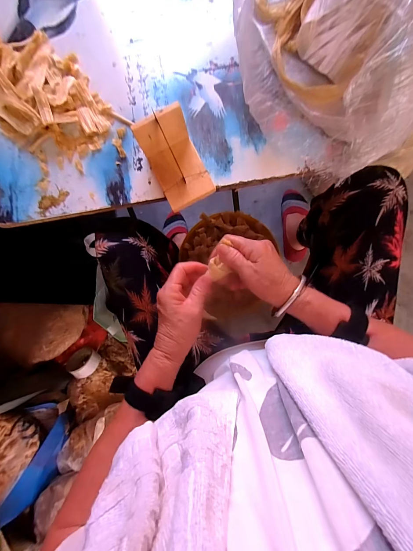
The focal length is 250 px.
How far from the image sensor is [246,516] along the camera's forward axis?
0.524 feet

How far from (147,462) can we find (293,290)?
0.757 ft

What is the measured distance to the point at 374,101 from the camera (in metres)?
0.287

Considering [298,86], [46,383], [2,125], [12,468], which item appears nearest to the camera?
[298,86]

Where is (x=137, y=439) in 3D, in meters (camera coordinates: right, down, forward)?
(-0.062, 0.148, 0.223)

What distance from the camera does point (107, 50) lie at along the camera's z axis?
431mm

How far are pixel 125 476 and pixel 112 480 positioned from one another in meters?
0.012

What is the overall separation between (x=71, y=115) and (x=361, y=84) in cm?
41.3

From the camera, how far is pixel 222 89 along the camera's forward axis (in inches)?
15.88

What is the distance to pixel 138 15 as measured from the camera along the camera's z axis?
1.437 feet

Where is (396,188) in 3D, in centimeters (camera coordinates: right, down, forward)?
(27.7, -12.7, 36.1)

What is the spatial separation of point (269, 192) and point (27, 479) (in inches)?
39.90

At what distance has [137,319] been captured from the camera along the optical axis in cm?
41.1

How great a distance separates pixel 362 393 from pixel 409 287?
777 millimetres

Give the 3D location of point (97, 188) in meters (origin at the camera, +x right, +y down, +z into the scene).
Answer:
(-0.175, -0.141, 0.399)

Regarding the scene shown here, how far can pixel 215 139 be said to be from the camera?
393 mm

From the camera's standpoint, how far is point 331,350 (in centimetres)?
26.8

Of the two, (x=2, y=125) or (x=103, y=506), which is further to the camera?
(x=2, y=125)

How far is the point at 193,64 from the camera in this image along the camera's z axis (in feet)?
1.356

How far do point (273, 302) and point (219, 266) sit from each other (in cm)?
8.4

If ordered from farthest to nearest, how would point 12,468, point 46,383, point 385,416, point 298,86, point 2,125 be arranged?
point 46,383
point 12,468
point 2,125
point 298,86
point 385,416

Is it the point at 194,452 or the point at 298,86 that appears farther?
the point at 298,86

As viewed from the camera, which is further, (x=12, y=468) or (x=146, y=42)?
(x=12, y=468)
